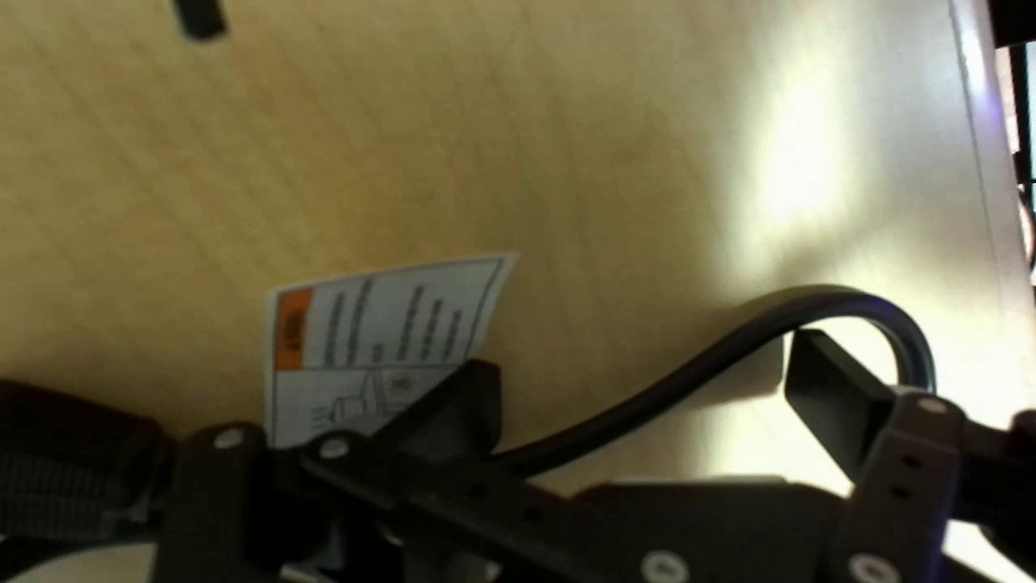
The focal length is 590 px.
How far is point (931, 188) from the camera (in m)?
0.18
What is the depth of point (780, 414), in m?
0.17
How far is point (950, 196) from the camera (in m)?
0.18
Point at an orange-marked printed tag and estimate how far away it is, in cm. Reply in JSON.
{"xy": [380, 339], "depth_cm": 13.5}
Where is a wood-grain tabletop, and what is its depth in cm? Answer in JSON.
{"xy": [485, 163], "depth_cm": 13.5}
